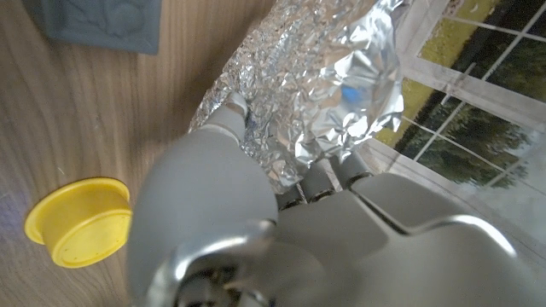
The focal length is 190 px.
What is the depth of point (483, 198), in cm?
41.8
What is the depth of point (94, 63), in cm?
15.6
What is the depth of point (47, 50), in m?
0.13
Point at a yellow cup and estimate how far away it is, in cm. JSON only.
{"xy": [78, 223], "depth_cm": 18.2}
